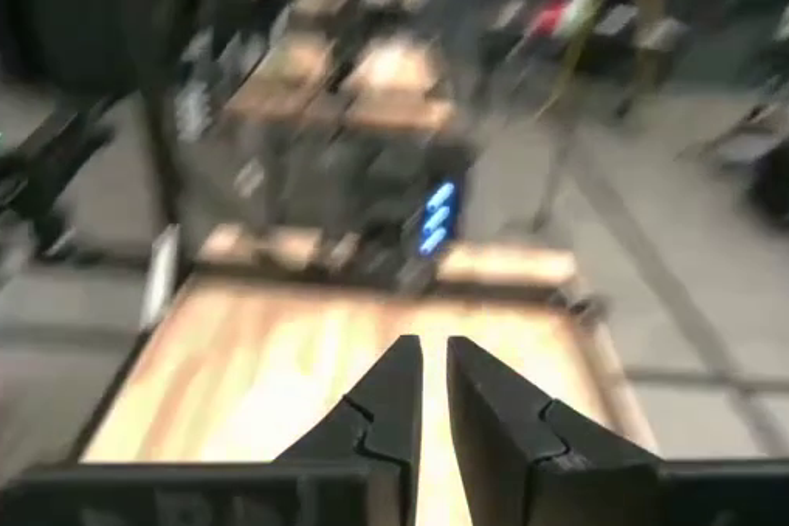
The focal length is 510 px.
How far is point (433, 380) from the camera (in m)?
0.79
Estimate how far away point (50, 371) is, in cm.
73.7
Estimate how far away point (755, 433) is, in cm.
182.9
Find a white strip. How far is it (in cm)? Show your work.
Position in the image: (160, 281)
Endpoints: (152, 326), (170, 225)
Apparent size = sqrt((170 - 152)^2 + (326 - 225)^2) = 103 px
Real size: about 17.1 cm
Depth = focal length * real size / apparent size = 510 * 17.1 / 103 = 84.7 cm
